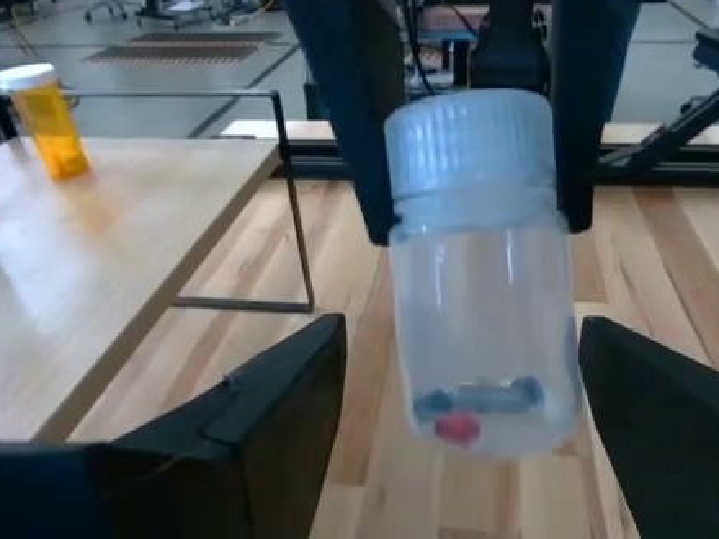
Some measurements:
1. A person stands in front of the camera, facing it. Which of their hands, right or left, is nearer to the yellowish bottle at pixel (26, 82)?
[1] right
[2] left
[1] right
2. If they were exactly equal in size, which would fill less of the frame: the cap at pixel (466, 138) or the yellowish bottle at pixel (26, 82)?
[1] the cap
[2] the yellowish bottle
[2] the yellowish bottle
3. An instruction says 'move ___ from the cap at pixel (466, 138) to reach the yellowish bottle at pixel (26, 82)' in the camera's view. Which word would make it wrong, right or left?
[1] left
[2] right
[2] right
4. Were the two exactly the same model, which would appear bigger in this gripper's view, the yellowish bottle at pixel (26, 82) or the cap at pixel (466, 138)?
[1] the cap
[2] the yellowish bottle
[1] the cap
